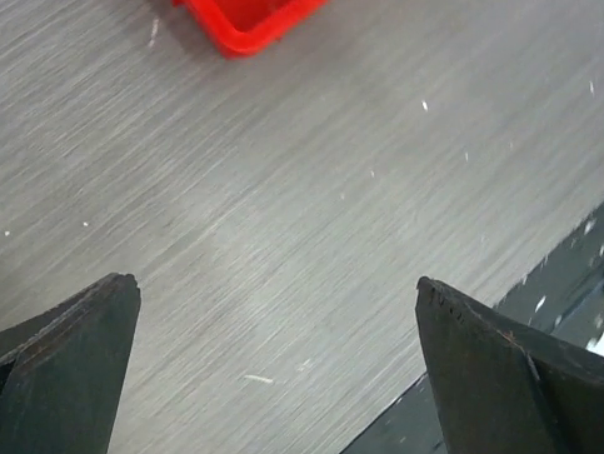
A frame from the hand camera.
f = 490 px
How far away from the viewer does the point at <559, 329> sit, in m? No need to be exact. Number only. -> 0.48
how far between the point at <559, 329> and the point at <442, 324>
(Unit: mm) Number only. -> 424
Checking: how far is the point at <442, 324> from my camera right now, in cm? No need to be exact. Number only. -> 13
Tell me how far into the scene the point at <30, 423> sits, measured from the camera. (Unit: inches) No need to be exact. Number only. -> 3
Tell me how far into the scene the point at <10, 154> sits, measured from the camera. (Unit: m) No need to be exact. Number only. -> 0.36
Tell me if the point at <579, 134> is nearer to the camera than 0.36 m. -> No
